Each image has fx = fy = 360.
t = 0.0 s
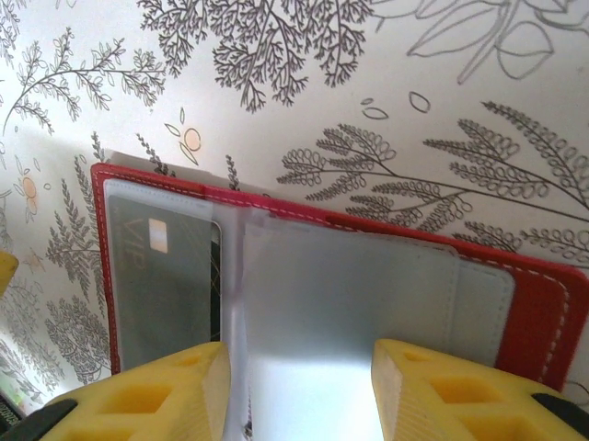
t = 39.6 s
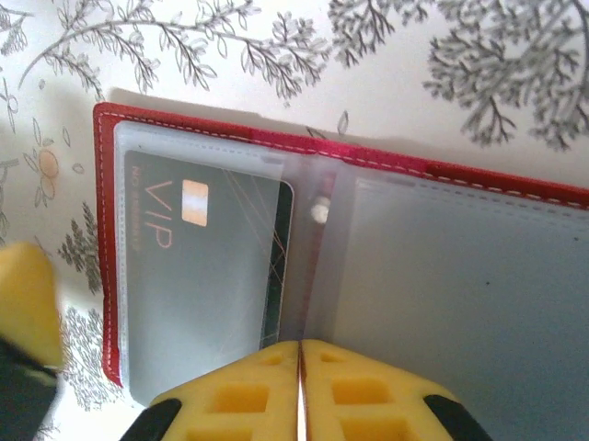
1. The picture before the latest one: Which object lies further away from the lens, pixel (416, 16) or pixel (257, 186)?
pixel (257, 186)
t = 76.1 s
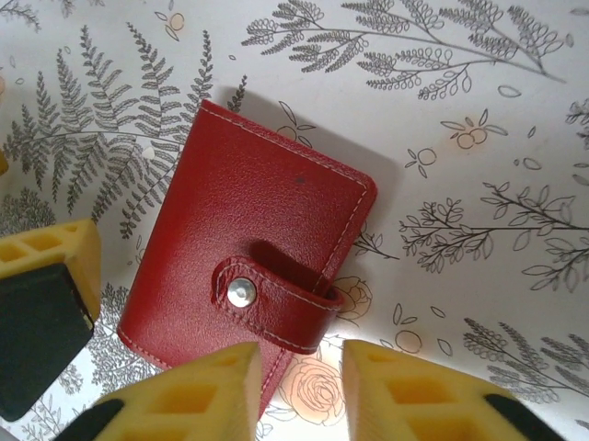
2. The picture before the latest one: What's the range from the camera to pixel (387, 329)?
8.6 cm
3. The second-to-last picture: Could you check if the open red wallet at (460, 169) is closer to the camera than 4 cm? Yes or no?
no
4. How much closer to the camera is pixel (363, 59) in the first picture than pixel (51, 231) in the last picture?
4.8 cm
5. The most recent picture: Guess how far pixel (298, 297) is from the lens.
11.5 cm
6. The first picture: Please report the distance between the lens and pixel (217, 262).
11.0 cm
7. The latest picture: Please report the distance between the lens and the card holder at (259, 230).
12.5 cm
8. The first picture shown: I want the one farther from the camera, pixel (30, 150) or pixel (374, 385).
pixel (30, 150)
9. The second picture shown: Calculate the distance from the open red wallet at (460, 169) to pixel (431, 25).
2.9 cm
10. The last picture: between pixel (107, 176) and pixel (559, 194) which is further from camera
pixel (107, 176)
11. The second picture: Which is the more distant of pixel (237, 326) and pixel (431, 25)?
pixel (237, 326)
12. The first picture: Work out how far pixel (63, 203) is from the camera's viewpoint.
17.1 cm
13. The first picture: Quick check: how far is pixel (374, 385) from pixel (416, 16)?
8.8 cm
